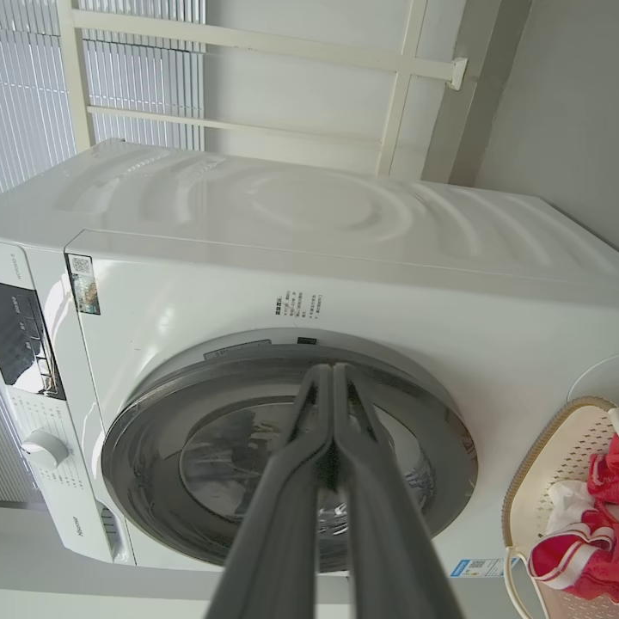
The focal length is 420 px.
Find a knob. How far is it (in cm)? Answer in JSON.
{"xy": [42, 448], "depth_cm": 55.2}
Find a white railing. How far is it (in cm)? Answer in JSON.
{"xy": [401, 63], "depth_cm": 105.9}
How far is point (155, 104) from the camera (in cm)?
117.4
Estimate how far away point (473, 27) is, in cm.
103.5
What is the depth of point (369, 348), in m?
0.447
